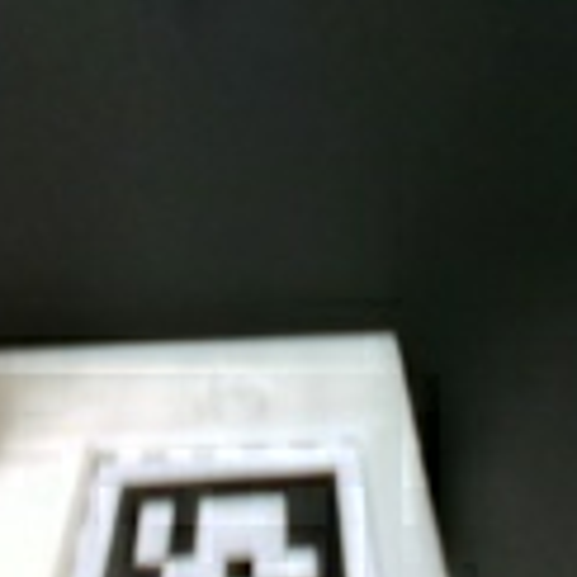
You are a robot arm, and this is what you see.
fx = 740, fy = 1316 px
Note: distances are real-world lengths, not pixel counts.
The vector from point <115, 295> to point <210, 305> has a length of 0.01 m.
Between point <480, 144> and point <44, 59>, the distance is 0.05 m.
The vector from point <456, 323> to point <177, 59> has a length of 0.04 m.
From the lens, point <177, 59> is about 0.08 m away.
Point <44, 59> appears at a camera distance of 0.08 m.
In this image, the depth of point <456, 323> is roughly 0.09 m.
